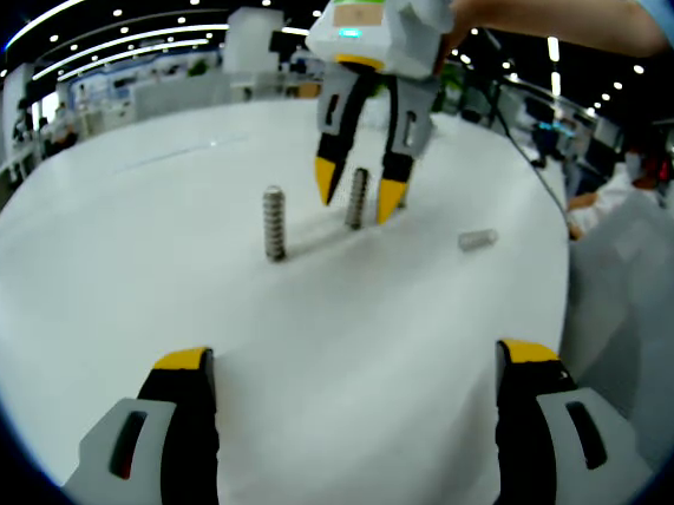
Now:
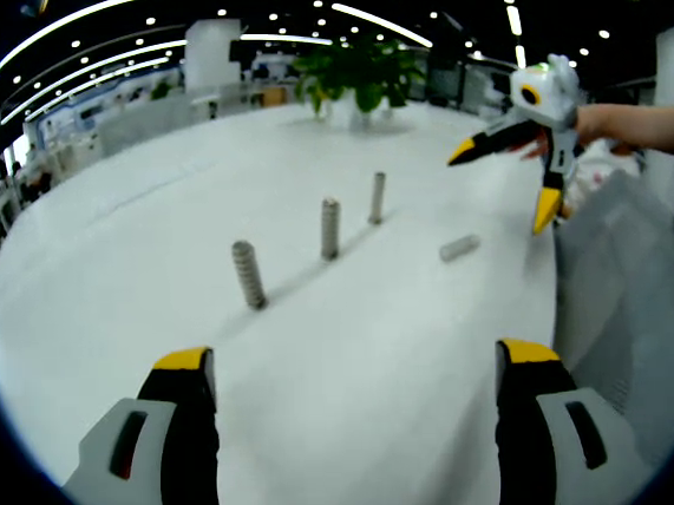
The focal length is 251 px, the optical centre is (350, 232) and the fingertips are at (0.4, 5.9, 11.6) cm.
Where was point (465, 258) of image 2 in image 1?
[482, 250]
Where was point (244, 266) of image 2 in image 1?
[273, 211]
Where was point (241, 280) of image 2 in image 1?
[266, 226]
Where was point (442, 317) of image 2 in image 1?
[455, 303]
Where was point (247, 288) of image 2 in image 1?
[270, 236]
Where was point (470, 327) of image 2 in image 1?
[481, 312]
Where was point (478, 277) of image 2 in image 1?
[493, 270]
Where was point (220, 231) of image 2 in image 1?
[247, 193]
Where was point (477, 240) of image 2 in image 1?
[495, 235]
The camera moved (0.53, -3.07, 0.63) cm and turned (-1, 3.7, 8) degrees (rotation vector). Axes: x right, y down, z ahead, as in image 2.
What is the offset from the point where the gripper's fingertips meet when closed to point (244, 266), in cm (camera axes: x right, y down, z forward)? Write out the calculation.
Match in image 1: (273, 211)
Lens distortion: small
Corrected for the turn = (273, 211) rotated by (1, -3.7, -8) degrees = (252, 218)
Disparity in y = 218 − 266 = -48 px
Pixels from centre = 218 − 232 = -14 px
Depth = (focal length × move down − pixels from centre × move ahead) ÷ disparity = (251 × (-3.07) − (-14) × 0.63) ÷ (-48) = (-770.57 − (-8.82)) ÷ (-48) = -761.75 ÷ (-48) = 15.9 cm
Right of the camera ≈ -7.2 cm
Down from the camera ≈ 2.3 cm
From the fingertips = (right, down, depth) − fingertips = (-7.2, 2.3, 15.9) − (0.4, 5.9, 11.6) = (-7.6, -3.6, 4.3) cm
Is that point where the fingertips would close? no
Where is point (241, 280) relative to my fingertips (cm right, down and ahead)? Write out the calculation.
Match in image 1: (266, 226)
Lens distortion: too large to triangulate
Estimated depth ≈ 16.0 cm
Right of the camera ≈ -7.6 cm
Down from the camera ≈ 3.3 cm
From the fingertips = (right, down, depth) − fingertips = (-7.6, 3.3, 16.0) − (0.4, 5.9, 11.6) = (-8.0, -2.6, 4.4) cm
Is that point where the fingertips would close? no
